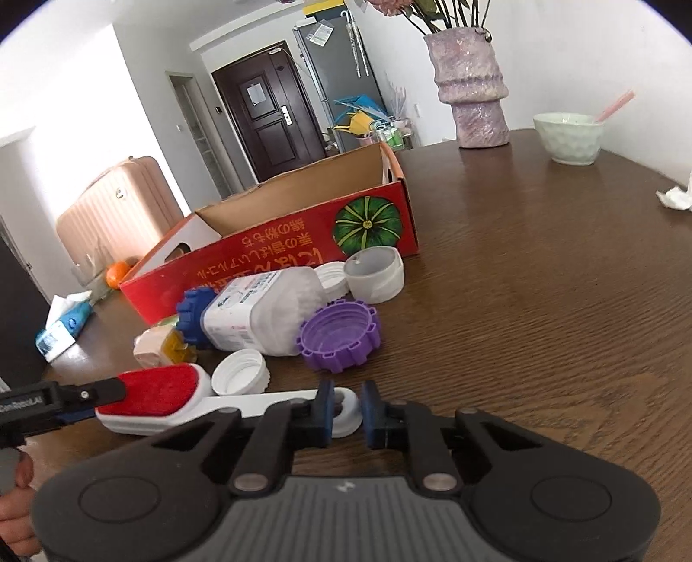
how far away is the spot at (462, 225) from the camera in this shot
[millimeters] Roughly 297 mm from the viewpoint.
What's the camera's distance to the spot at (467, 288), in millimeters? Depth: 222 mm.
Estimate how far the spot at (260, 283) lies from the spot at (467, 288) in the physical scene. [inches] Roughly 6.0 in.
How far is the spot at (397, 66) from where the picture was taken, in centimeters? Estimated at 159.2 cm.
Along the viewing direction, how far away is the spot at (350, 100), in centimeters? About 225.4 cm.
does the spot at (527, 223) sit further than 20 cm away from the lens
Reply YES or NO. YES
